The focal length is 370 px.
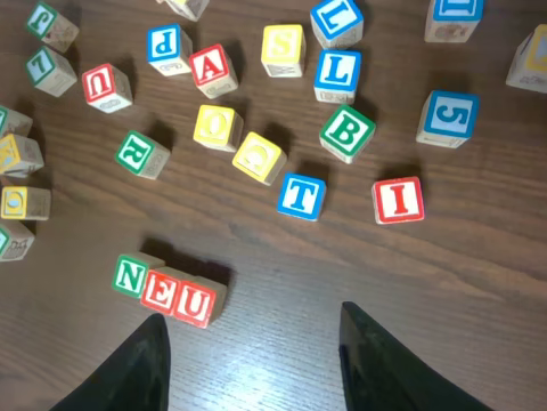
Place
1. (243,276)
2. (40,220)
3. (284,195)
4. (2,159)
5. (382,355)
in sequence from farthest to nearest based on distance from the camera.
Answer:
(40,220) > (2,159) > (243,276) > (284,195) > (382,355)

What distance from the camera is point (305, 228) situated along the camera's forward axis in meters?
0.303

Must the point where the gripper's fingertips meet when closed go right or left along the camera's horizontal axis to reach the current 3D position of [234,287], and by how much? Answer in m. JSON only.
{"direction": "left", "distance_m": 0.025}

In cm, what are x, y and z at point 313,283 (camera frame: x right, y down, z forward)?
(3.2, 6.2, 29.9)

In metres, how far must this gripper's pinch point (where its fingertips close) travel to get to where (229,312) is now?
0.225

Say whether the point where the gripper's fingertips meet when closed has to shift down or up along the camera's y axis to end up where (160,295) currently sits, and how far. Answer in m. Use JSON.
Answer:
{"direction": "down", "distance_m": 0.038}

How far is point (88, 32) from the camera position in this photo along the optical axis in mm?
356

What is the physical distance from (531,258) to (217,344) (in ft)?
0.802

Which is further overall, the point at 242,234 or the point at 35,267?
the point at 35,267

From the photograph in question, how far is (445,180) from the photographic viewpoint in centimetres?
28.6

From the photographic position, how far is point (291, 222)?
1.002ft

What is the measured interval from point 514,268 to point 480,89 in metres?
0.132

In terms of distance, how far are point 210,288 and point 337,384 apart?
0.123 m

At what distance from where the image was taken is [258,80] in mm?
319

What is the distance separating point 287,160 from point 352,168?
0.172ft

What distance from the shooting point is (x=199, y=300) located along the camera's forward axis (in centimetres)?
28.5

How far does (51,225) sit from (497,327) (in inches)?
15.40

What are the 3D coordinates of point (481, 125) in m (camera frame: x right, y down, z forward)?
(0.152, -0.059, 0.284)

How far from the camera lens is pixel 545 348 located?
267 millimetres

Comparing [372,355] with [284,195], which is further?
[284,195]

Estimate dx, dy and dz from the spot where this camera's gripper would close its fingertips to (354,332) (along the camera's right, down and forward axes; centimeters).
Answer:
(2.5, -0.7, -1.5)

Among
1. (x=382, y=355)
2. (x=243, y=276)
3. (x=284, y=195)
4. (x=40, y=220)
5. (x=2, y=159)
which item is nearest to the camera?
(x=382, y=355)

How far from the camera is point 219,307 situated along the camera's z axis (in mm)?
302

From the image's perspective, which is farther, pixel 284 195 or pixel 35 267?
pixel 35 267

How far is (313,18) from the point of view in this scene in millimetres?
282

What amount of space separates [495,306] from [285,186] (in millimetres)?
171

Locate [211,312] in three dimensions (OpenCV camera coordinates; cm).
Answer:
(-4.9, 8.3, 28.4)
